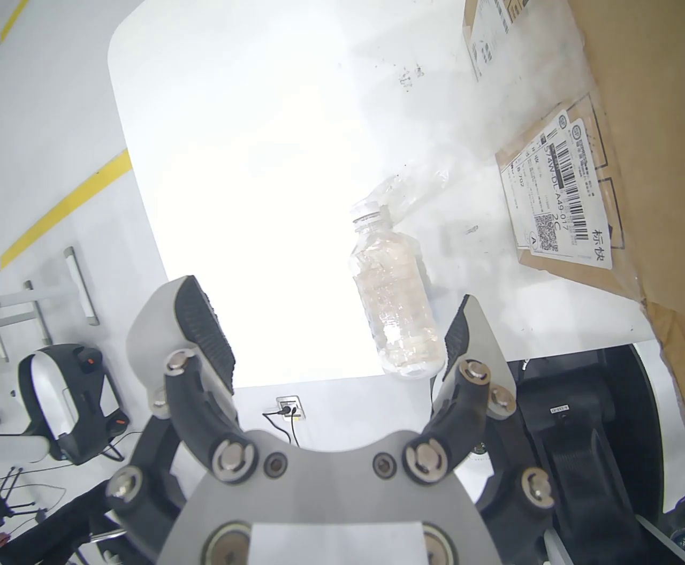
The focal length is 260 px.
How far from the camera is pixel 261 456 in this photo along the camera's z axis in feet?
0.207

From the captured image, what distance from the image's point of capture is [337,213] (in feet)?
0.975

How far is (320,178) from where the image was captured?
11.64 inches

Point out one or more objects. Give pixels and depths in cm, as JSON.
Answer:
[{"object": "white table", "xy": [257, 186], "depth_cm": 32.1}]

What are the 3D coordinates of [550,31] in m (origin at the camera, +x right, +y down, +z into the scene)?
(0.096, -0.113, 0.099)

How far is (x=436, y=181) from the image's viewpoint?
26.0 centimetres

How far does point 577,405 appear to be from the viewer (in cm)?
56.8

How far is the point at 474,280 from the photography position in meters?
0.268

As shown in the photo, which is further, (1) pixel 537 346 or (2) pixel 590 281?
(1) pixel 537 346

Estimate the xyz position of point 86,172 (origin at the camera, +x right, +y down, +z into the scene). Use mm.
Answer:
(-1325, -603, 1272)

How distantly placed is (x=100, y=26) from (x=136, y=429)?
2.267 meters

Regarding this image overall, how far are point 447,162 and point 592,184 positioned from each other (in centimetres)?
15.7

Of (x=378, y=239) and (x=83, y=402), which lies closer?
(x=378, y=239)

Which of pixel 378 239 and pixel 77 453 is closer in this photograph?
pixel 378 239

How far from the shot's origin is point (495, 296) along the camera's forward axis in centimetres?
26.5

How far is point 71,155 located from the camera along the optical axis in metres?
1.288

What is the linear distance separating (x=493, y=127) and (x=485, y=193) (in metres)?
0.070

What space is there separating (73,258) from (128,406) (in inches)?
37.65
